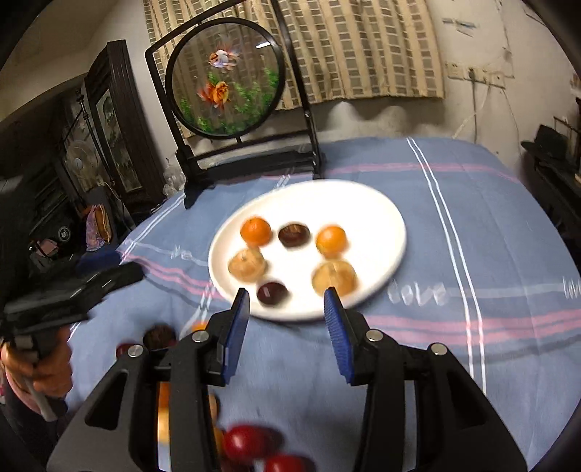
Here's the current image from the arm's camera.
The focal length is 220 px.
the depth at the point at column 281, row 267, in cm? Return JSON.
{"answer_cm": 27.8}
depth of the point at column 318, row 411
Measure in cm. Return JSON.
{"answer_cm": 13.9}
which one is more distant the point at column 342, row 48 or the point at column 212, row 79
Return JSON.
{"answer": "point at column 342, row 48"}
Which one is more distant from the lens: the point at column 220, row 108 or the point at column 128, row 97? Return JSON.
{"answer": "point at column 128, row 97"}
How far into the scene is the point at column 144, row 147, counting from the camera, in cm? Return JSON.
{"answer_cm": 126.6}
